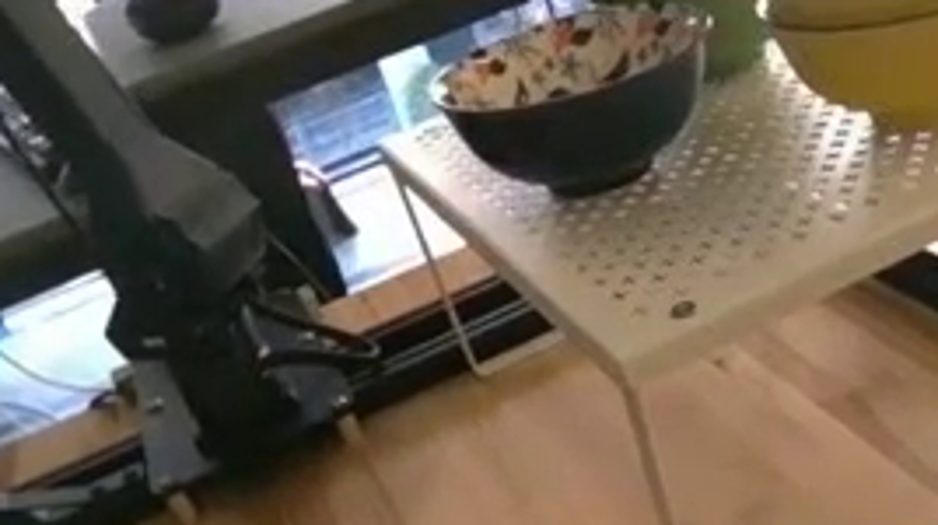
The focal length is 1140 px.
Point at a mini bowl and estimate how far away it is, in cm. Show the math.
Location: (568, 99)
Opposite edges: (463, 139), (701, 69)
Apparent span = √((701 − 463)² + (139 − 69)²) = 248 px
Actual span ≈ 9.9 cm
Distance = focal length × actual span ÷ apparent span = 1140 × 9.9 ÷ 248 = 45.5 cm
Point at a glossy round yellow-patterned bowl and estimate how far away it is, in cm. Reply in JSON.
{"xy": [911, 68], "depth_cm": 41.0}
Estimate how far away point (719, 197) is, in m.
0.451
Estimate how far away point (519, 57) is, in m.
0.510
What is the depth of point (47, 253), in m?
1.015
